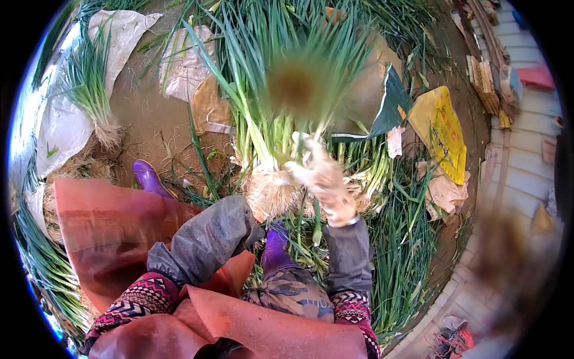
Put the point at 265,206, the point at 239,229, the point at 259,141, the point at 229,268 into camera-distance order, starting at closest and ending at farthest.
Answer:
the point at 239,229 → the point at 265,206 → the point at 259,141 → the point at 229,268

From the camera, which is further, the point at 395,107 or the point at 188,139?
the point at 188,139

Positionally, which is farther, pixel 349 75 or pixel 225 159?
pixel 225 159

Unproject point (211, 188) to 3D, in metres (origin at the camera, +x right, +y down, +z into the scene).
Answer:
(-0.263, 0.044, 0.589)

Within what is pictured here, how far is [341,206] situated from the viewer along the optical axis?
0.310 meters

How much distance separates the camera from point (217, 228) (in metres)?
0.294

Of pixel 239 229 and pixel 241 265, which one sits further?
pixel 241 265

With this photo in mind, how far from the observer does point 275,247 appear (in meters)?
0.555

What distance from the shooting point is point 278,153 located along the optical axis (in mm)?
384

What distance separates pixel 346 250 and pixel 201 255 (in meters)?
0.268

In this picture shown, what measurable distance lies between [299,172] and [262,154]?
8.8cm

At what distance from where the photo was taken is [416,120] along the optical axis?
2.309 feet

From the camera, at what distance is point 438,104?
710mm

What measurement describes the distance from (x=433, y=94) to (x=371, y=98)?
58.0cm

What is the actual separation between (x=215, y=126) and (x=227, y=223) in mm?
395

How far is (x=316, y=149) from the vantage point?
1.066 feet

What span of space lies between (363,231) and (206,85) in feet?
2.033

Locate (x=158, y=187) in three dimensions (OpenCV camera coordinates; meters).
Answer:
(-0.438, 0.042, 0.504)

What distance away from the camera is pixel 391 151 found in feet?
1.660

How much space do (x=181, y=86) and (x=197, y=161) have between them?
0.279 meters

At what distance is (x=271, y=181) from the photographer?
0.348 meters

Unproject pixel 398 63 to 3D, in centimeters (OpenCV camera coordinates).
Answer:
(51.1, -52.1, 62.2)

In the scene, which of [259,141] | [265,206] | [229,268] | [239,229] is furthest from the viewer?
[229,268]
